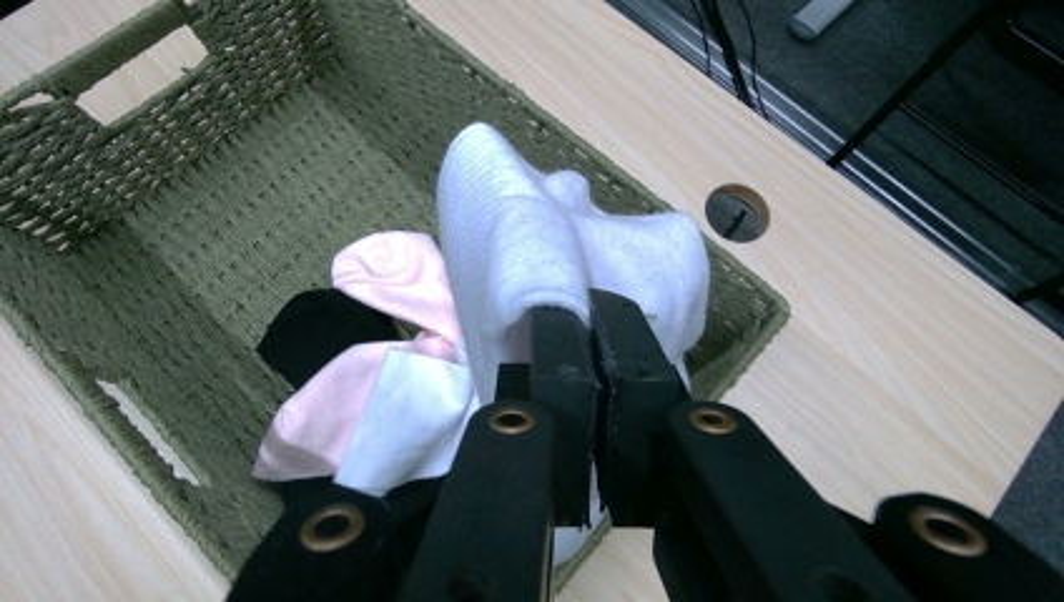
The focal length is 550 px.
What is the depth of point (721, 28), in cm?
118.3
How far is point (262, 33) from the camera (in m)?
0.37
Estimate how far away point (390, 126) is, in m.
0.42
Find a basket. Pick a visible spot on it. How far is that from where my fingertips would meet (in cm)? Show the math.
Where the fingertips would meet: pixel (574, 332), depth: about 11.2 cm
Basket: pixel (181, 209), depth: about 39.5 cm
Ahead = object depth - fingertip depth = 39.5 - 11.2 = 28.3 cm
Right of the fingertips: about -26.3 cm
Down from the fingertips: about -7.3 cm
Total distance = sqrt(ahead^2 + right^2 + down^2) = sqrt(28.3^2 + (-26.3)^2 + (-7.3)^2) = 39.3 cm
